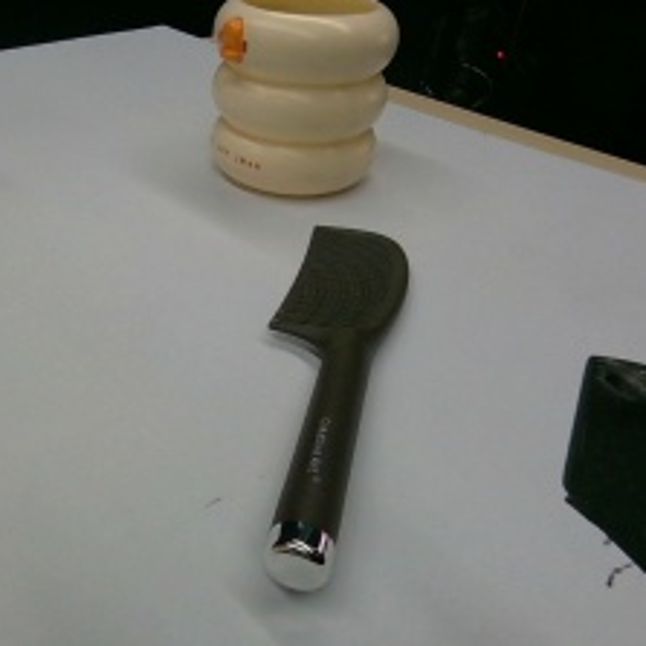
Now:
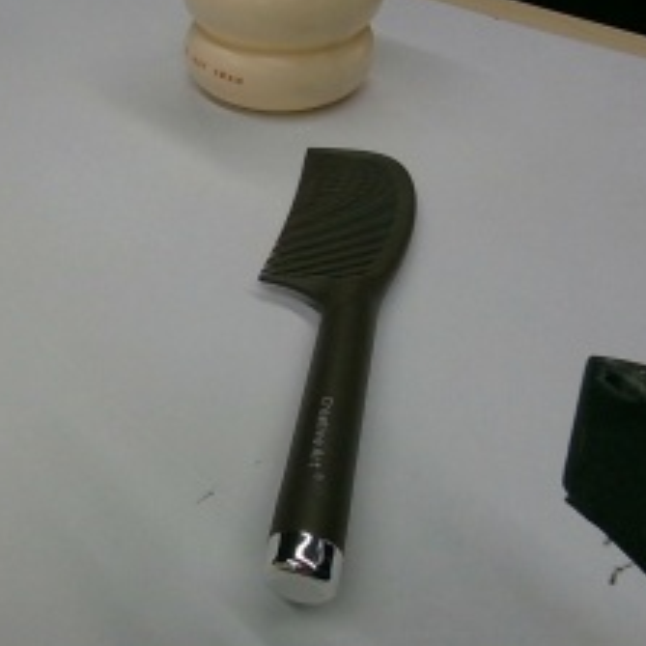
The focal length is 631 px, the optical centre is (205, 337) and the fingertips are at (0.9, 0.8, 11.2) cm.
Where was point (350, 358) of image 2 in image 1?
[347, 389]
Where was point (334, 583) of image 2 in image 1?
[327, 570]
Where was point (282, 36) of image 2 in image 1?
[295, 131]
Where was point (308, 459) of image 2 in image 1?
[307, 466]
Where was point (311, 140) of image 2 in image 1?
[317, 220]
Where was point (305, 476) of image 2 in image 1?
[304, 479]
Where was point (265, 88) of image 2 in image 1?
[279, 174]
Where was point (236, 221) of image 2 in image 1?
[248, 281]
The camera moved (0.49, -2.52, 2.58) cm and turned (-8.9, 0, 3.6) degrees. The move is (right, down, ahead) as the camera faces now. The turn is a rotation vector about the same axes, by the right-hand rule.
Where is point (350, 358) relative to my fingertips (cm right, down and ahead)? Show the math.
In image 1: (347, 389)
Lens distortion: small
With the camera's turn undone = (347, 389) rotated by (8.9, 0, -3.6) degrees = (347, 282)
Shift in y = 282 - 358 = -76 px
Pixels from centre = 282 - 337 = -55 px
Depth = (focal length × move down - pixels from centre × move ahead) / shift = (631 × (-2.52) - (-55) × 2.58) / (-76) = (-1590.12 - (-141.9)) / (-76) = -1448.22 / (-76) = 19.1 cm
Right of the camera = (x - centre x) × depth / focal length = (350 - 205) × 19.1 / 631 = 4.4 cm
Down from the camera = (y - centre y) × depth / focal length = (358 - 337) × 19.1 / 631 = 0.6 cm
From the fingertips = (right, down, depth) - fingertips = (4.4, 0.6, 19.1) - (0.9, 0.8, 11.2) = (3.5, -0.2, 7.9) cm
Between the fingers? no
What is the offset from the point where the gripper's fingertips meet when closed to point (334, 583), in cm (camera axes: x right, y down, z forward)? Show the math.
In image 1: (327, 570)
Lens distortion: small
With the camera's turn undone = (327, 570) rotated by (8.9, 0, -3.6) degrees = (333, 456)
Shift in y = 456 - 583 = -127 px
Pixels from centre = 456 - 337 = 119 px
Depth = (focal length × move down - pixels from centre × move ahead) / shift = (631 × (-2.52) - 119 × 2.58) / (-127) = (-1590.12 - 307.02) / (-127) = -1897.14 / (-127) = 14.9 cm
Right of the camera = (x - centre x) × depth / focal length = (334 - 205) × 14.9 / 631 = 3.0 cm
Down from the camera = (y - centre y) × depth / focal length = (583 - 337) × 14.9 / 631 = 5.8 cm
From the fingertips = (right, down, depth) - fingertips = (3.0, 5.8, 14.9) - (0.9, 0.8, 11.2) = (2.1, 5.0, 3.7) cm
Between the fingers? no
